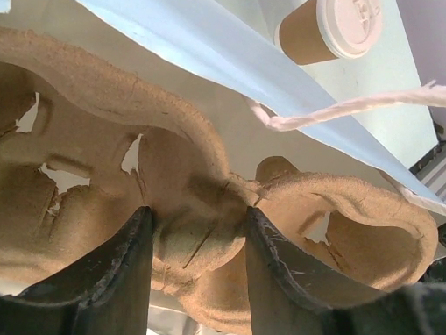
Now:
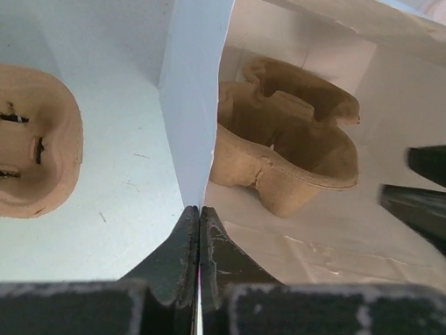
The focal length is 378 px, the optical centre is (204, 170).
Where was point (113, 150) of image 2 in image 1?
hidden
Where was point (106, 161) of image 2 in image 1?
hidden
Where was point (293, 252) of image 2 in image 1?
hidden
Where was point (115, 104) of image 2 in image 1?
hidden
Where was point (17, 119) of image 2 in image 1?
out of view
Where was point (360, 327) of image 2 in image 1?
on the gripper
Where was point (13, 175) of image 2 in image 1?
out of view
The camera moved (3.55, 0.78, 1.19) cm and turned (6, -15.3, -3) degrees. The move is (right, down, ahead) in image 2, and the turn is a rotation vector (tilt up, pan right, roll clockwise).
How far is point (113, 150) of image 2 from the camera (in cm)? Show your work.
Match in image 1: hidden, so can't triangulate
Depth by eye ≈ 35.4 cm
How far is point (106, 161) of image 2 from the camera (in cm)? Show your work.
Match in image 1: hidden, so can't triangulate
Depth by eye ≈ 35.2 cm
